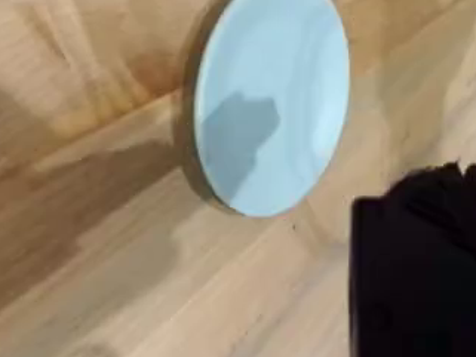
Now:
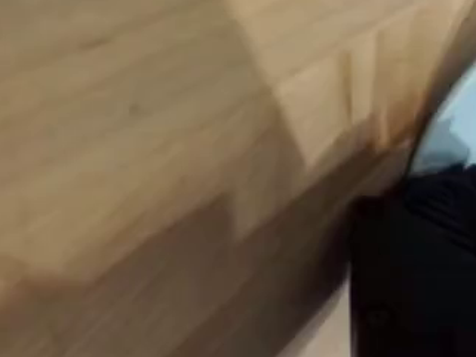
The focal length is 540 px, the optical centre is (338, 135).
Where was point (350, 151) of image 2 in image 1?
[83, 93]
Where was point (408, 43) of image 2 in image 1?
[128, 2]
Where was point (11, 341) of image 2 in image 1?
out of view
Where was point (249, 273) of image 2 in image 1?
out of view
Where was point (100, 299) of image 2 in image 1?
out of view
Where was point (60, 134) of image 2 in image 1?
out of view
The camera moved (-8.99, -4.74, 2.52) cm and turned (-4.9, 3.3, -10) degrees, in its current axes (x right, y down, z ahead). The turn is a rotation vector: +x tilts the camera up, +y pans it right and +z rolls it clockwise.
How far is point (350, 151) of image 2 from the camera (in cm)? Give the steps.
Match in image 1: (83, 93)
Lens distortion: small
Without the rotation = (83, 93) rotated by (4.9, -3.3, 10) degrees = (56, -4)
Disparity in x = 56 - 350 = -294 px
Pixels from centre = 56 - 338 = -282 px
Depth = (focal length × move right - pixels from centre × move ahead) / disparity = (540 × (-8.99) - (-282) × 2.52) / (-294) = (-4854.6 - (-710.64)) / (-294) = -4143.96 / (-294) = 14.1 cm
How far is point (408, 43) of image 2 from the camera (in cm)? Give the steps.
Match in image 1: (128, 2)
Lens distortion: small
Without the rotation = (128, 2) rotated by (4.9, -3.3, 10) degrees = (117, -91)
Disparity in x = 117 - 408 = -291 px
Pixels from centre = 117 - 338 = -221 px
Depth = (focal length × move right - pixels from centre × move ahead) / disparity = (540 × (-8.99) - (-221) × 2.52) / (-291) = (-4854.6 - (-556.92)) / (-291) = -4297.68 / (-291) = 14.8 cm
